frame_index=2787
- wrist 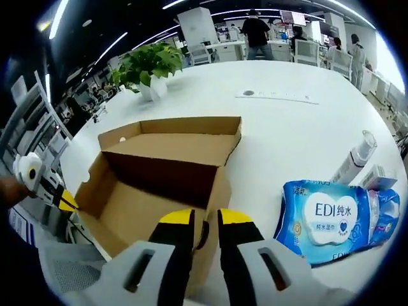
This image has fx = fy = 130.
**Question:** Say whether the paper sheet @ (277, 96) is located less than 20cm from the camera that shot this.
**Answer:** no

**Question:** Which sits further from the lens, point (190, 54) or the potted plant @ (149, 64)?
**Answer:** The farther one is point (190, 54).

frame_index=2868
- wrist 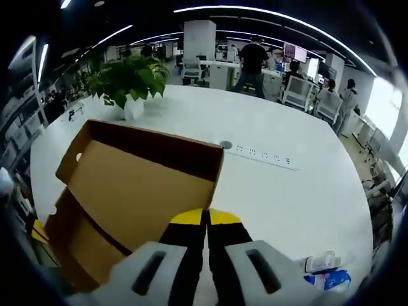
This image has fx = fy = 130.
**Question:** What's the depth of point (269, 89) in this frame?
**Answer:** It's about 239.3cm away.

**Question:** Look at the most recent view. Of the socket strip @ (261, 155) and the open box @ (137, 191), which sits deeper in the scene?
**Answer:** That would be the socket strip.

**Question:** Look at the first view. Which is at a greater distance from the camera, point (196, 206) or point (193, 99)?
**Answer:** Point (193, 99), I'd say.

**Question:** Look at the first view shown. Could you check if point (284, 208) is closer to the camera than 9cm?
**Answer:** no

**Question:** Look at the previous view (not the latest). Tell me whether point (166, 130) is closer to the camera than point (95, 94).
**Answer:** yes

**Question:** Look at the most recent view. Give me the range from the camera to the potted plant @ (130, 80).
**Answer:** The depth is 40.8cm.

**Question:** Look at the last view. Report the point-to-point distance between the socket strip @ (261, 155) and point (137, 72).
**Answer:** Straight line: 53.9cm.

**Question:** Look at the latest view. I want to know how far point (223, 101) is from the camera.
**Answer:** Approximately 70.4cm.

